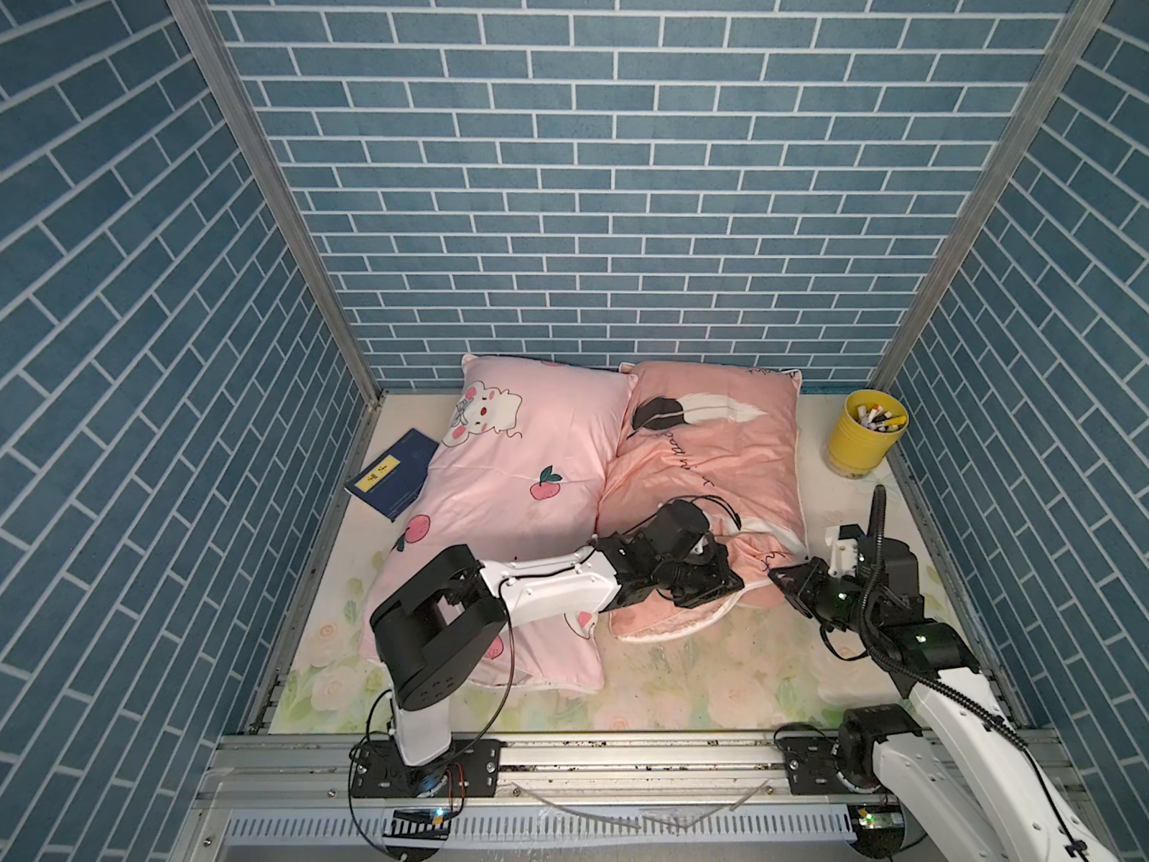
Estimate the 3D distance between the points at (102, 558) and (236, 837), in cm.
42.0
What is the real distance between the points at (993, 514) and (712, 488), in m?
0.475
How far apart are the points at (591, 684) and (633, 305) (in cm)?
71.3
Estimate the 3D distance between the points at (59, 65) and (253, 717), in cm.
87.8
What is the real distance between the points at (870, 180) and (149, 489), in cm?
115.8
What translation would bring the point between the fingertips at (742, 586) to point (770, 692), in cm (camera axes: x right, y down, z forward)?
4.8, 17.2, 2.1
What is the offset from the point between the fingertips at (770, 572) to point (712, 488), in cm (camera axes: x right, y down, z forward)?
-6.2, -11.9, 13.0
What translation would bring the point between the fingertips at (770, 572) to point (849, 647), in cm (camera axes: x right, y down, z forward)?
14.5, 13.5, 5.0
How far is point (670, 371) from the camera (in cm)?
115.6
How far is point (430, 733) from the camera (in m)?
0.600
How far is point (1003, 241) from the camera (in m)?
0.884
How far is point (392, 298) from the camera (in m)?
1.070
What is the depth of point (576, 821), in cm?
71.6
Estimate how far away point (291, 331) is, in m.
0.973
